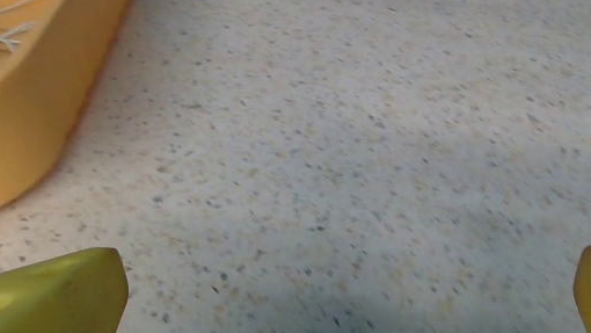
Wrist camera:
Could you work out how far sideways the hand must move to line up with the orange tray located at <28, 103>? Give it in cm.
12.7 left
Estimate the camera's range to the orange tray located at <28, 103>. Give it in cm.
17.8
